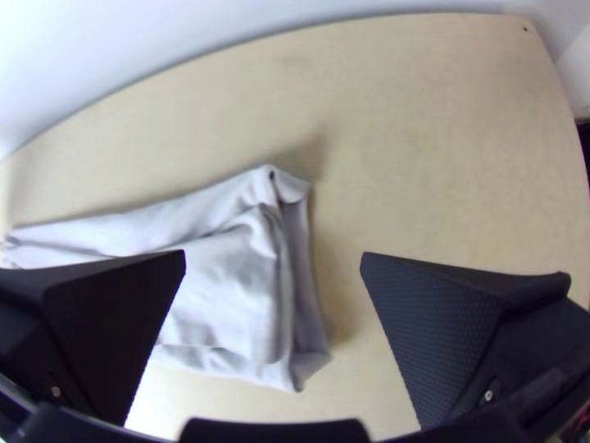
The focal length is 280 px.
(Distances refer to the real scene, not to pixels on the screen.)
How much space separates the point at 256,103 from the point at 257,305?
18.6 cm

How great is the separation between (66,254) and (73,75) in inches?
10.40

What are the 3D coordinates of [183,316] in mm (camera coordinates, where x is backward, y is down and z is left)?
(-249, 95, 105)

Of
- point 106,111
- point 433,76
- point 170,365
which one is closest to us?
point 433,76

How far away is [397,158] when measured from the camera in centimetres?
22.5

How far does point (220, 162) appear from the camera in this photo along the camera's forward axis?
0.854ft

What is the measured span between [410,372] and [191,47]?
15.05 inches

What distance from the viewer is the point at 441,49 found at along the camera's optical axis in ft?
0.699

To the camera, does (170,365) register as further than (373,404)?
Yes

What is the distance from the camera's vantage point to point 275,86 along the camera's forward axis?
250 mm

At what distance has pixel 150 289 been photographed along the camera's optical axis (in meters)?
0.078

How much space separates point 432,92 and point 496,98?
0.072 meters

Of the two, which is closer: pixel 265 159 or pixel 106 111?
pixel 265 159

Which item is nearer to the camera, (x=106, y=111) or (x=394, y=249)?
(x=394, y=249)

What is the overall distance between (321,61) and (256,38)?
11.9cm

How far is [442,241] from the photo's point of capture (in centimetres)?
21.5

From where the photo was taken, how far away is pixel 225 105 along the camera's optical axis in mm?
262

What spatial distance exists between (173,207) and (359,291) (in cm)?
19.6

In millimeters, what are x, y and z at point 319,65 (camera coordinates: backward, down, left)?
(-241, -149, -26)

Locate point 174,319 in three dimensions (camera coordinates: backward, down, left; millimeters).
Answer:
(-251, 101, 117)

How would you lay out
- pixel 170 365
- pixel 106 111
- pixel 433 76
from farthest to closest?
pixel 106 111 → pixel 170 365 → pixel 433 76

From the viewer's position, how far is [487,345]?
46mm

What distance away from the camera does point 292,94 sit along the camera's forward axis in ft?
0.809
